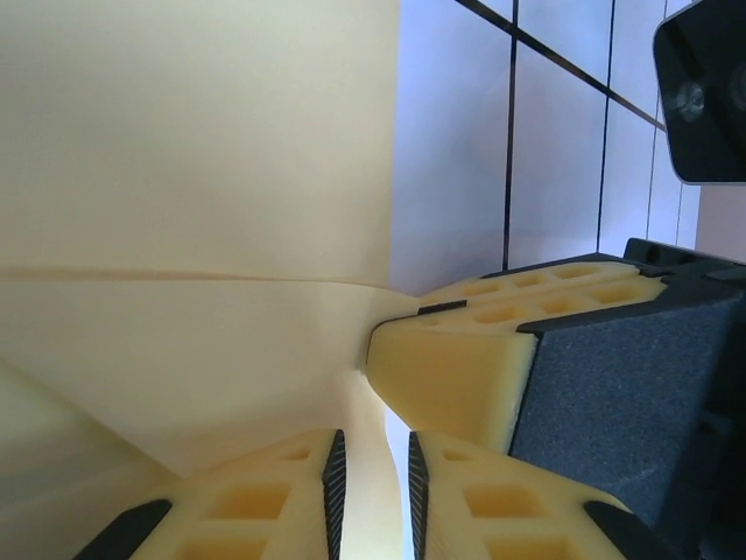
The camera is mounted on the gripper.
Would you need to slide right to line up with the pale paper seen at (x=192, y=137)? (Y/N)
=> N
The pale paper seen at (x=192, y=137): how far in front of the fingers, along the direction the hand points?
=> 12 mm or so.
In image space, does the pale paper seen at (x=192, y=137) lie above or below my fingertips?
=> The pale paper seen at (x=192, y=137) appears above the fingertips in the photo.
